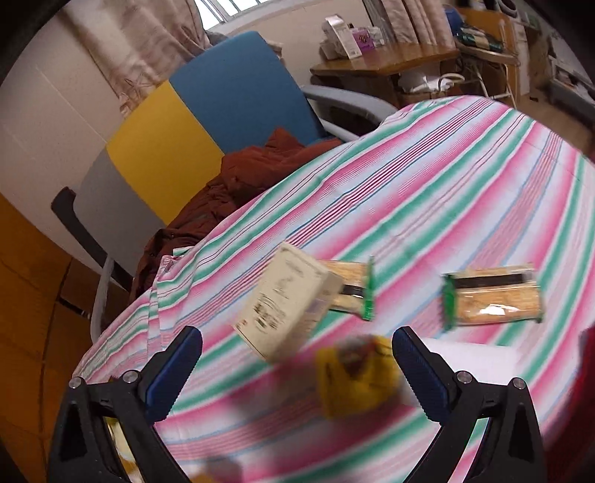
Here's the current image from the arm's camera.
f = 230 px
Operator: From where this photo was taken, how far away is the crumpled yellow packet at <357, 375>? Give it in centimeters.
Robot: 14.4 cm.
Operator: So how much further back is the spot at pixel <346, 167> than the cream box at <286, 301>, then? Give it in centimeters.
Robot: 13.8 cm.
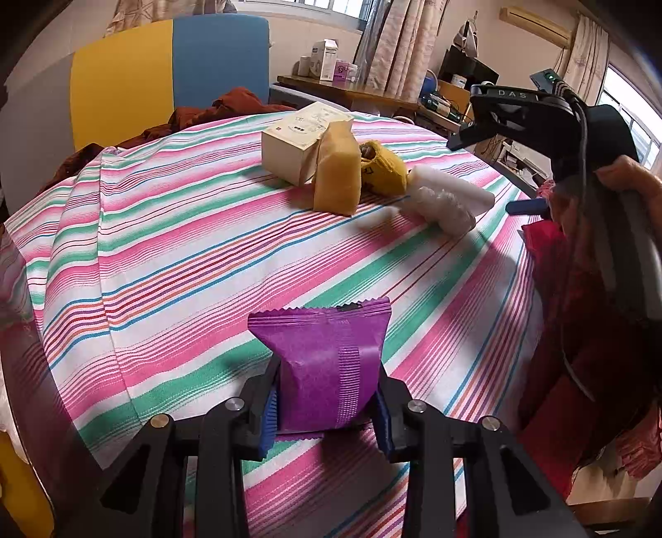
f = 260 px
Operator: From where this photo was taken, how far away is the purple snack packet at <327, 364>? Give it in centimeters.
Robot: 8.9 cm.
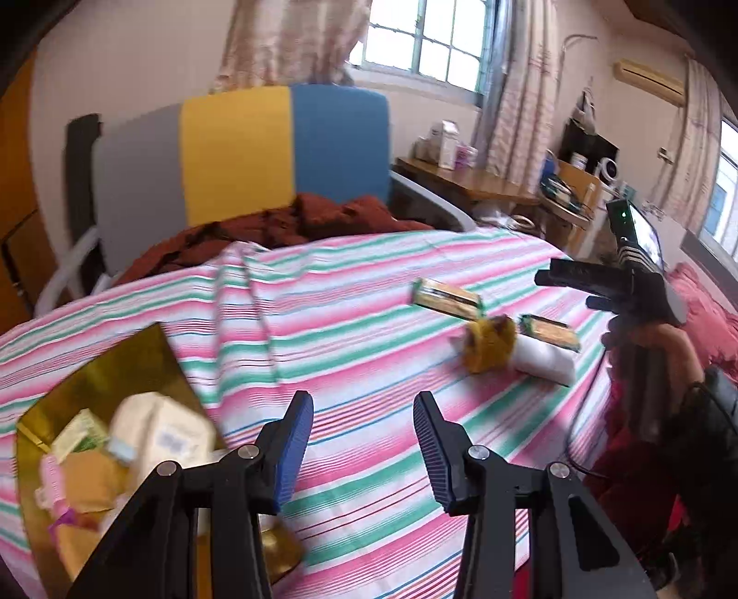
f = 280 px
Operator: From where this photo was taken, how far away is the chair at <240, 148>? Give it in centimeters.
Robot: 73.5 cm.
